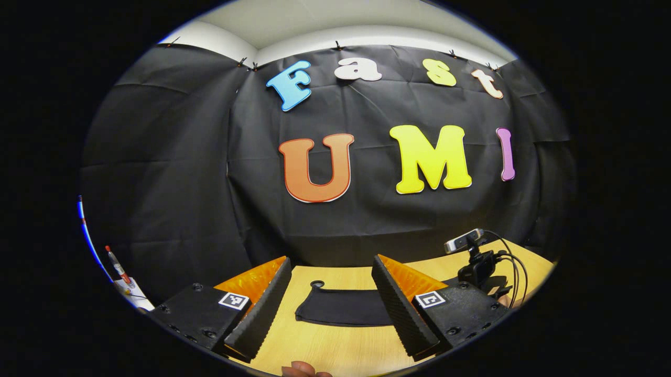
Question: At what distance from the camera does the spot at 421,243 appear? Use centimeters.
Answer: 57.1

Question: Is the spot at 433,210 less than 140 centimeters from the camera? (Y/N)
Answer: Y

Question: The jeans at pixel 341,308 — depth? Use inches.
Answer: 14.3

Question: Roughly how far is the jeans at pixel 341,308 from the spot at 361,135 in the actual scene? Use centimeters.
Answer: 65.1

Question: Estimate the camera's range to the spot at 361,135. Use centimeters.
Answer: 58.1

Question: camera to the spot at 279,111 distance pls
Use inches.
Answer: 24.3

